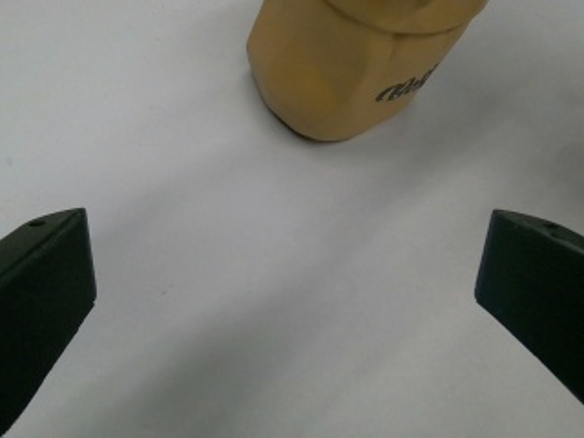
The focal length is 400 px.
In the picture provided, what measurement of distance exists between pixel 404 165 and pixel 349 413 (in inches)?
4.24

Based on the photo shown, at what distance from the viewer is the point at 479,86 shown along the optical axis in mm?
219

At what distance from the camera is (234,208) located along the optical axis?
0.156 meters

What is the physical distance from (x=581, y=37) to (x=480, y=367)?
224 millimetres

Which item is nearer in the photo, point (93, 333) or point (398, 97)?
point (93, 333)

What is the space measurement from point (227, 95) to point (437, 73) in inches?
4.49

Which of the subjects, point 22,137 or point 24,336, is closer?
point 24,336

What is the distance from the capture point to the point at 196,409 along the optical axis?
125mm

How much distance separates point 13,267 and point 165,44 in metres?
0.152

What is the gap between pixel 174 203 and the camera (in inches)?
5.96

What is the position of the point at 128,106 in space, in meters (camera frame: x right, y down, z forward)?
(-0.070, -0.048, 0.164)

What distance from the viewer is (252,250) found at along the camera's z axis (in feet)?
0.496

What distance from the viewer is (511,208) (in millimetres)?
189

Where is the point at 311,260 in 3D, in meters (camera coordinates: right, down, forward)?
(0.007, 0.016, 0.155)

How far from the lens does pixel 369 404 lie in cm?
13.9

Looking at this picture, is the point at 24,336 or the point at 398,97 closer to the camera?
the point at 24,336

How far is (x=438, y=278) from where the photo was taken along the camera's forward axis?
16.5 centimetres

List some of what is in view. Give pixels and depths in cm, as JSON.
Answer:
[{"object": "pen holder", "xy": [347, 75], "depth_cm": 14.3}]
